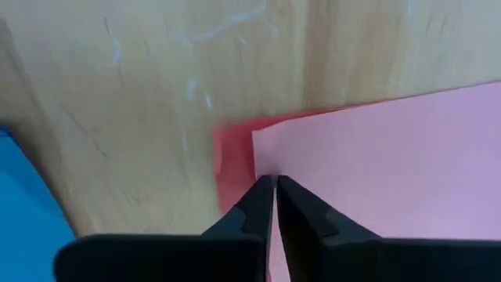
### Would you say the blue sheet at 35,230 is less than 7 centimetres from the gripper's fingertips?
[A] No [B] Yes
A

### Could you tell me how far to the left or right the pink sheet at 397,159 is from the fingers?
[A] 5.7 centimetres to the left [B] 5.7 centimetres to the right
B

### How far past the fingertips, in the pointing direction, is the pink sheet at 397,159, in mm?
12 millimetres

